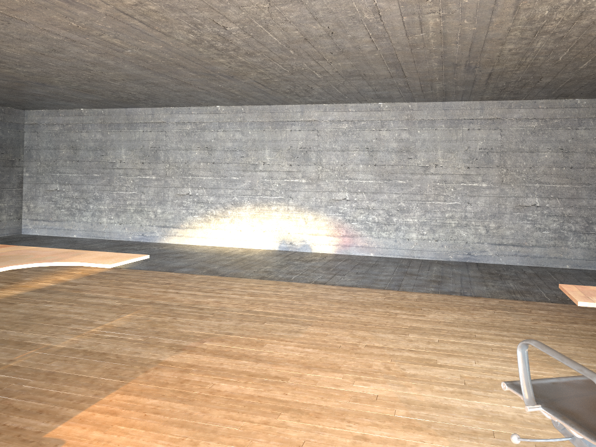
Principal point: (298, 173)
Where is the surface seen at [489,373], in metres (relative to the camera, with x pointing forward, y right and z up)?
(3.25, 1.21, -1.27)

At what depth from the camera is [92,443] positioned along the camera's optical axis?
2.31m

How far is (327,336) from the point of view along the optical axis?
396 cm

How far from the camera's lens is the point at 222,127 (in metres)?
9.52

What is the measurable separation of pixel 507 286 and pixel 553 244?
2.02m

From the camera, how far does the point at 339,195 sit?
8.88 meters

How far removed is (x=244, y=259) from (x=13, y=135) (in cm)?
596

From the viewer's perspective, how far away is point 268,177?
925 centimetres

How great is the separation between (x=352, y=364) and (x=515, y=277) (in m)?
4.52

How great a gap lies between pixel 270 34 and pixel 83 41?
189cm

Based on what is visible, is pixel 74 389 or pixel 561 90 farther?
pixel 561 90

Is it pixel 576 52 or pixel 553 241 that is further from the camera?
pixel 553 241

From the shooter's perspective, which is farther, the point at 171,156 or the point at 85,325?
the point at 171,156

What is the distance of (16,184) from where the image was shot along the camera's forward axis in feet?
34.8

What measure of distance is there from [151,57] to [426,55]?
9.78 feet

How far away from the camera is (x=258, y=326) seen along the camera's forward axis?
13.7 ft

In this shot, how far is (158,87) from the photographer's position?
7.58m

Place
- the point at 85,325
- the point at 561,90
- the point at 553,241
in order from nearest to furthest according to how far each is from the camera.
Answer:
the point at 85,325
the point at 561,90
the point at 553,241

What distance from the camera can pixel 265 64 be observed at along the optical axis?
19.5ft

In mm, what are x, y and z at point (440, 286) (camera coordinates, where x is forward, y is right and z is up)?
(6338, 1763, -1388)

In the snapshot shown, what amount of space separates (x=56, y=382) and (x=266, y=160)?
21.3ft

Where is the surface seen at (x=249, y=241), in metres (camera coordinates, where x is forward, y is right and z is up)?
(9.33, -0.88, -1.23)

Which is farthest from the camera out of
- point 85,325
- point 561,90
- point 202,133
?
point 202,133
